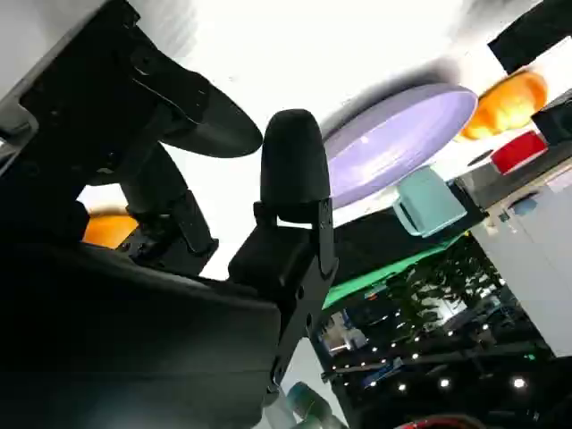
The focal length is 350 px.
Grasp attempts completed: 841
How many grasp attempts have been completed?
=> 841 grasp attempts have been completed.
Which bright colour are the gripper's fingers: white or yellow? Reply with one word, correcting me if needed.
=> Black
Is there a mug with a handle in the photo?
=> Yes, there is.
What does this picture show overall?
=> A robot gripper is held over a white surface with a purple plate, a light blue-green mug, and orange and red objects, with a dark, lit room in the background.
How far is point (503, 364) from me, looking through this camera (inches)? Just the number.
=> 165.5
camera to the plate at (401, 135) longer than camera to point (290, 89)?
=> Yes
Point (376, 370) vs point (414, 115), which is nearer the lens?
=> point (414, 115)
